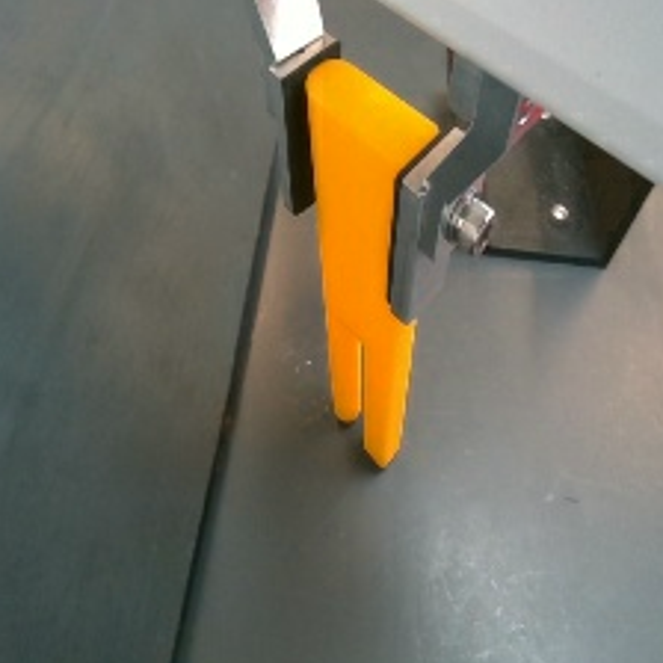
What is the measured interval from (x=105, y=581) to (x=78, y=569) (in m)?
0.01

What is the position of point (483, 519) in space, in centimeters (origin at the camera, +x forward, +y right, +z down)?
(23.0, 7.6, 7.1)

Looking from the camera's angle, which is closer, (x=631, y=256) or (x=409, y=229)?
(x=409, y=229)

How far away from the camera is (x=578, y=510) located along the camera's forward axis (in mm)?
231

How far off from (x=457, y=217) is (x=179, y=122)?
211mm

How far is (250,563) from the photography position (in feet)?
0.73

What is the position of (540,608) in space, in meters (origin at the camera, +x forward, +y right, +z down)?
(0.213, 0.097, 0.097)

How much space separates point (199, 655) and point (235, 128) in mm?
229

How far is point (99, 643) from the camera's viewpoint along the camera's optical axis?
0.597 ft

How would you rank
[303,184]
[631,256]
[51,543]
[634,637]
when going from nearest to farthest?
[303,184] → [51,543] → [634,637] → [631,256]

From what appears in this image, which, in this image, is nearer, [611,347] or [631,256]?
[611,347]

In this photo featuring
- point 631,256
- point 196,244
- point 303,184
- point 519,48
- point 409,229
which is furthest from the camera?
point 631,256

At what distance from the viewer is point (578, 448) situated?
0.24m

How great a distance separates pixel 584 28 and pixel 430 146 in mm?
54

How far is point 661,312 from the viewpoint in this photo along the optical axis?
278 mm

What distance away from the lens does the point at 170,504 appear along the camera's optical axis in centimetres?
21.4

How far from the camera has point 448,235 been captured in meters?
0.11

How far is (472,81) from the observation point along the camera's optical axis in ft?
0.30

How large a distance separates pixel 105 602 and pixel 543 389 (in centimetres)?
23.0

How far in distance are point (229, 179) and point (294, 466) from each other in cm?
13.9

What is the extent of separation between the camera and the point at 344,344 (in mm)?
204

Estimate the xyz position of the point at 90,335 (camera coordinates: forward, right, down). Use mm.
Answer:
(206, -108, 1)

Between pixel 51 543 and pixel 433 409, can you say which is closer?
pixel 51 543
